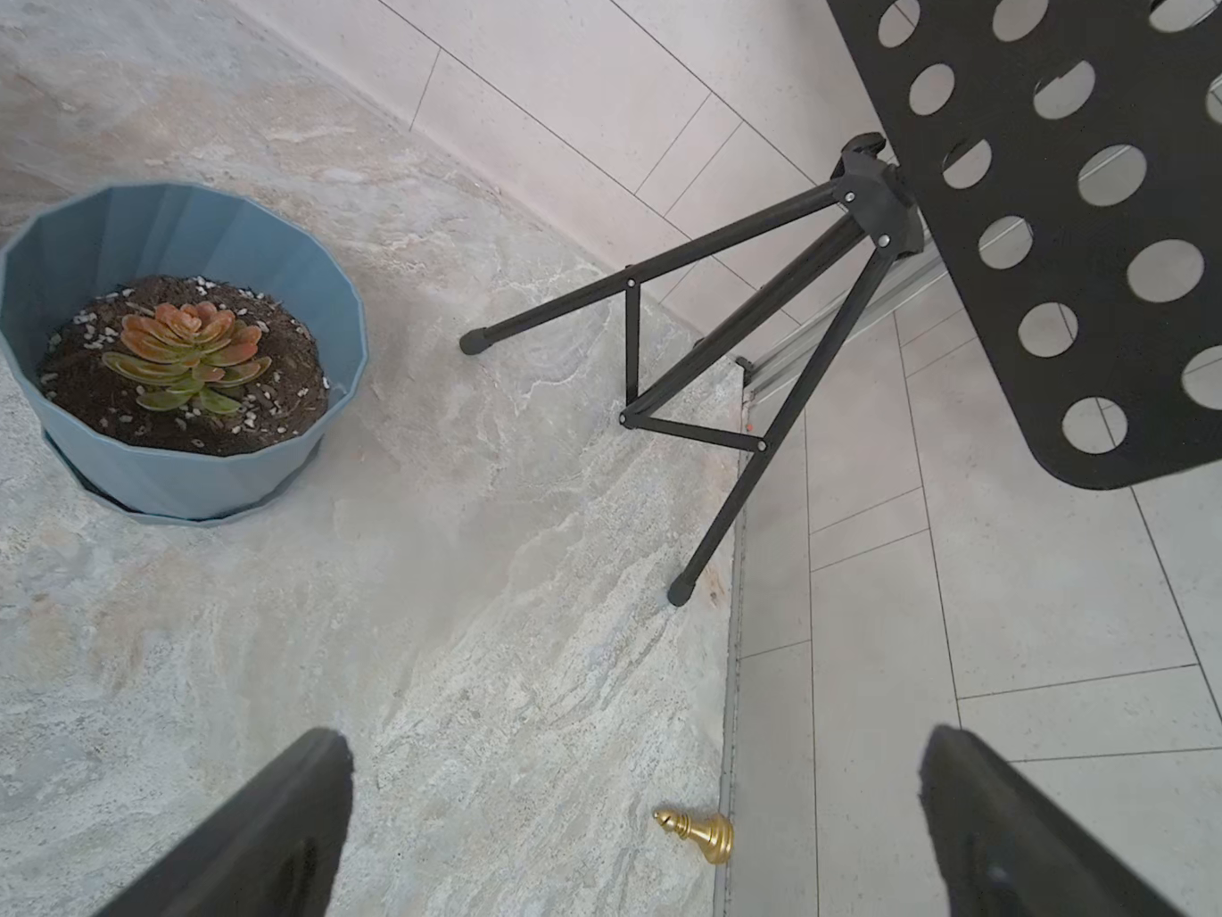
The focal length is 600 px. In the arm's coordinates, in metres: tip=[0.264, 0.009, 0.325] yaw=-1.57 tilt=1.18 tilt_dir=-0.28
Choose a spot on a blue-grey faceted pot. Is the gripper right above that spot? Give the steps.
Blue-grey faceted pot: pixel (119, 235)
Where the gripper would land: (294, 843)
Gap right in the picture ≈ -0.167 m
Gap up in the picture ≈ 0.224 m
Picture right, in the arm's axes = (cos(yaw), sin(yaw)) = (cos(-1.57), sin(-1.57)) = (0.001, -1.000)
Picture up, in the arm's axes = (-sin(yaw), cos(yaw)) = (1.000, 0.001)
Move = gap right × picture right + gap up × picture up = -0.167 × (0.001, -1.000) + 0.224 × (1.000, 0.001) = (0.224, 0.167) m
New position = tip + move = (0.264, 0.009) + (0.224, 0.167) = (0.488, 0.176) m
Length of the move = √(0.224² + 0.167²) = 0.279 m
Lined up (within 0.02 m)? 0.279 ≥ 0.02, so no
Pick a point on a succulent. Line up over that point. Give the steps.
Succulent: pixel (191, 346)
Where the gripper would land: (294, 843)
Gap right in the picture ≈ -0.121 m
Gap up in the picture ≈ 0.185 m
Picture right, in the arm's axes = (cos(yaw), sin(yaw)) = (cos(-1.57), sin(-1.57)) = (0.001, -1.000)
Picture up, in the arm's axes = (-sin(yaw), cos(yaw)) = (1.000, 0.001)
Move = gap right × picture right + gap up × picture up = -0.121 × (0.001, -1.000) + 0.185 × (1.000, 0.001) = (0.185, 0.121) m
New position = tip + move = (0.264, 0.009) + (0.185, 0.121) = (0.449, 0.130) m
Length of the move = √(0.185² + 0.121²) = 0.221 m
Already lined up (within 0.02 m)? 0.221 ≥ 0.02, so no
